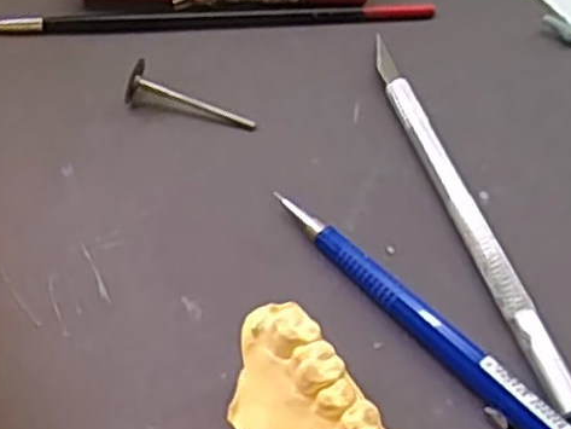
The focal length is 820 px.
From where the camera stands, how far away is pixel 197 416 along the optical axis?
0.689ft

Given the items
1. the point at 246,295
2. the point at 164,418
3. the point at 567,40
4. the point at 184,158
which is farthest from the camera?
the point at 567,40

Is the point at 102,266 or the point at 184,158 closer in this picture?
the point at 102,266

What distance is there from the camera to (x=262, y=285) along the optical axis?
233 mm

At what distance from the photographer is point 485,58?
288 millimetres

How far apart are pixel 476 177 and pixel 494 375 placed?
0.225 feet

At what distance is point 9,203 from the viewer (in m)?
0.24

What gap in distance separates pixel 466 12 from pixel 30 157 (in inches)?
6.46

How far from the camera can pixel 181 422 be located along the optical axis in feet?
0.69

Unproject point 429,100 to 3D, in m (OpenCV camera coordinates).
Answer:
(0.046, -0.037, 0.272)

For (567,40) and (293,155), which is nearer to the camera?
(293,155)

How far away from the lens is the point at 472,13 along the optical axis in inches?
11.97

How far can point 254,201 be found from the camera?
249 mm

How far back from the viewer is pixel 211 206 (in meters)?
0.25

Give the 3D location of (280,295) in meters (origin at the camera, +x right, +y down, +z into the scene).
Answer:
(-0.002, 0.023, 0.232)

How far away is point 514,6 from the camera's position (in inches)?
12.16

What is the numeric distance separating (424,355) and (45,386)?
0.328 ft

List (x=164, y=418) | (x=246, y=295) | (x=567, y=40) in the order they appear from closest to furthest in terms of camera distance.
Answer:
(x=164, y=418) → (x=246, y=295) → (x=567, y=40)

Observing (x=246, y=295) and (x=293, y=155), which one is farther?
(x=293, y=155)

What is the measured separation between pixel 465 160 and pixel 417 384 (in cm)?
7.7

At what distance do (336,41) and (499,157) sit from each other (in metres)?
0.07

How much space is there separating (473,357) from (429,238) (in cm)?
4.1

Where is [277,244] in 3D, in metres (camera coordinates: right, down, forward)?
(-0.003, 0.009, 0.241)
